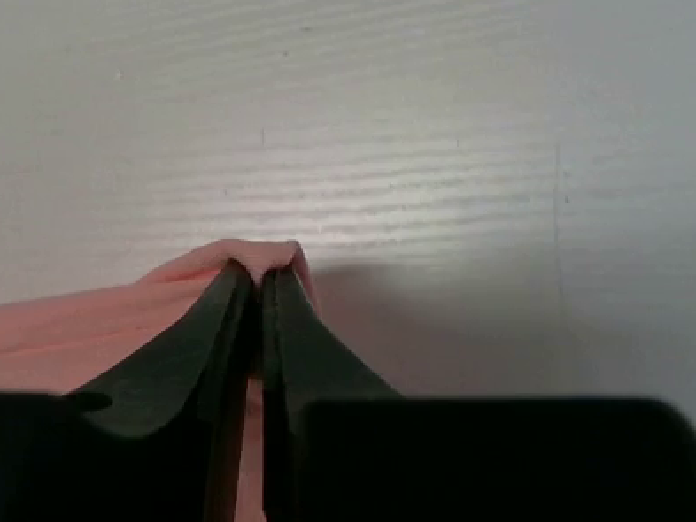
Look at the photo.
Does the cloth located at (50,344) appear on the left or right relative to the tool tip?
The lateral correction needed for the cloth located at (50,344) is to the left.

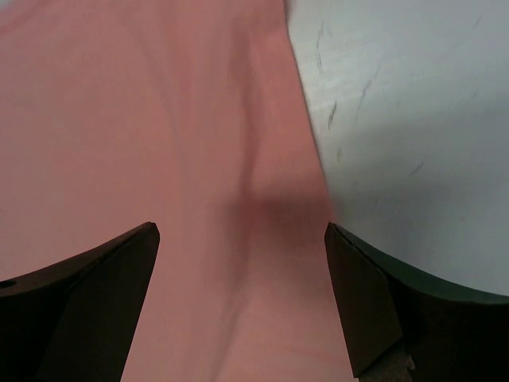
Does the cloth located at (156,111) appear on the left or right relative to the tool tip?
The lateral correction needed for the cloth located at (156,111) is to the left.

